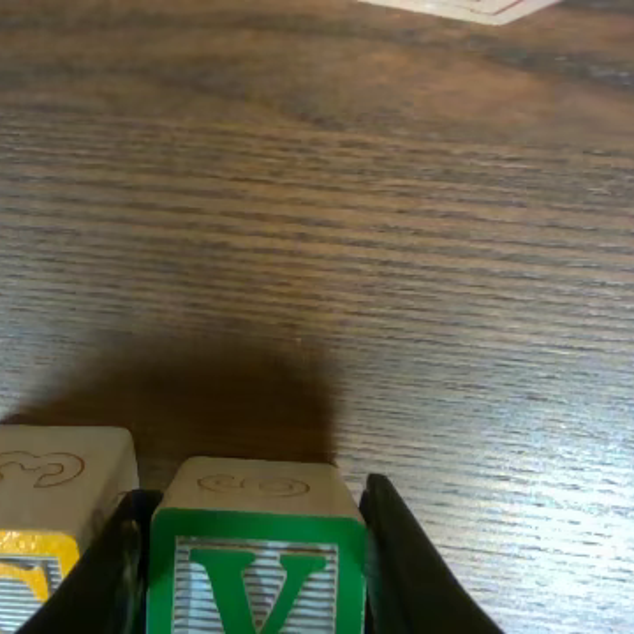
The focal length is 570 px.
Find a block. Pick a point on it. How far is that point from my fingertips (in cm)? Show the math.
Where the fingertips would meet: pixel (239, 520), depth ≈ 9.5 cm
Block: pixel (258, 529), depth ≈ 7.8 cm
Ahead = object depth - fingertip depth = 7.8 - 9.5 = -1.7 cm
Right of the fingertips ≈ 0.3 cm
Down from the fingertips ≈ -0.5 cm
Distance = sqrt(ahead^2 + right^2 + down^2) = sqrt((-1.7)^2 + 0.3^2 + (-0.5)^2) = 1.8 cm
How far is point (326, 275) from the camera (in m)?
0.097
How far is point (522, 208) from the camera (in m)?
0.090
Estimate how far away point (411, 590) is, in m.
0.063
